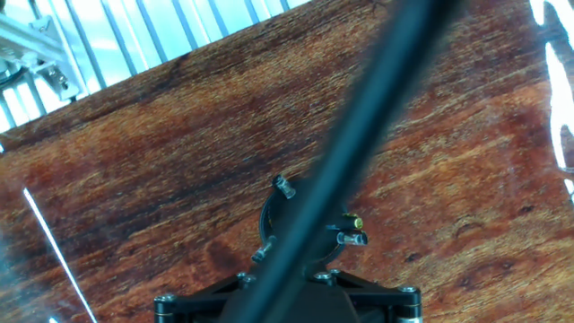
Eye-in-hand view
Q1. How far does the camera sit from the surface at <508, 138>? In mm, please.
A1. 496

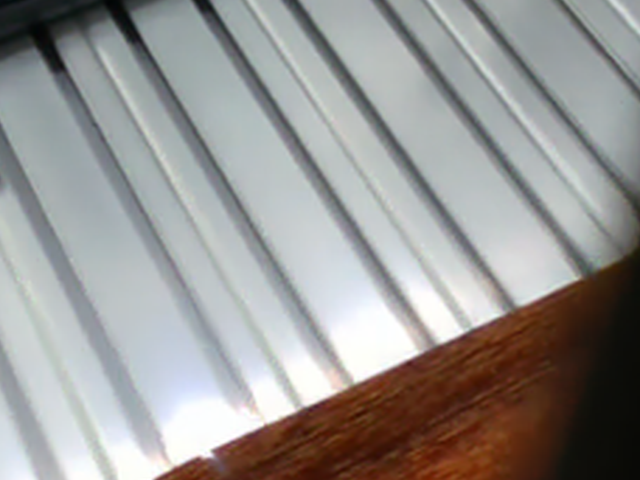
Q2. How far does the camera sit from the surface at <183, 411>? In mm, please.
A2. 525

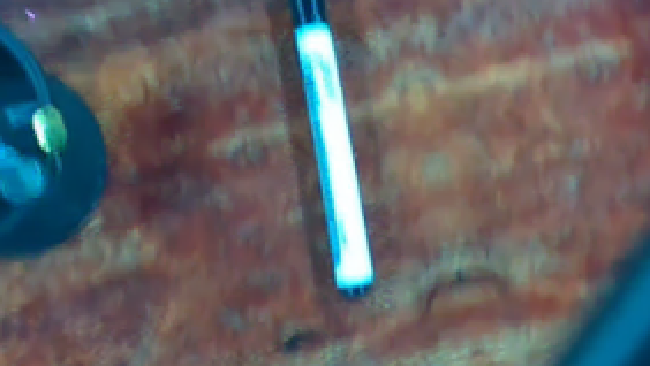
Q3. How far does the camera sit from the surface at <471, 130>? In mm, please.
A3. 459

